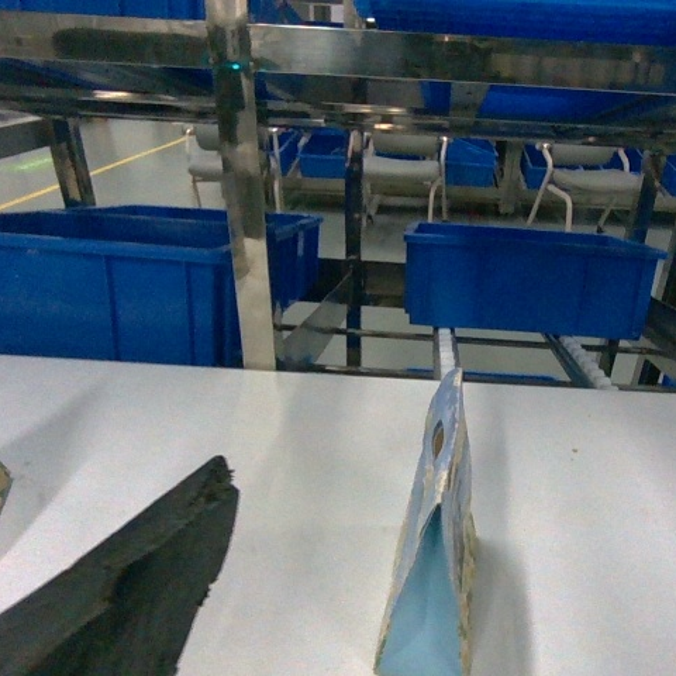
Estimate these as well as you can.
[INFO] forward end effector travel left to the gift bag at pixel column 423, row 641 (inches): 4.6
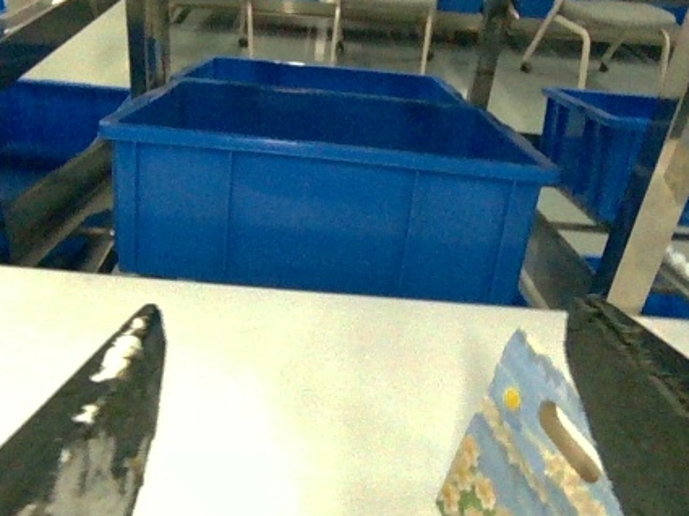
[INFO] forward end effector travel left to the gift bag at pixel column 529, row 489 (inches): 5.5
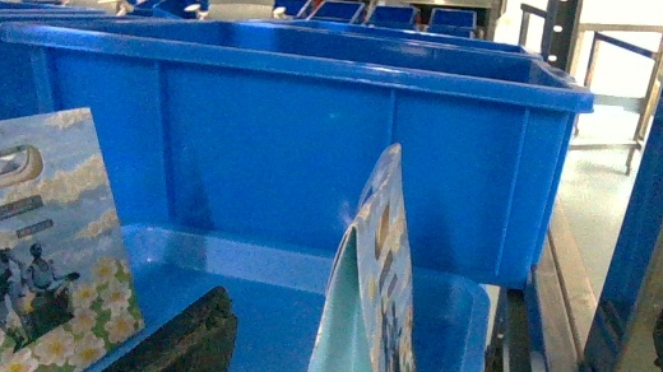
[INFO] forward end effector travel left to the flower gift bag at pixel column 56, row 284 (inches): 5.8
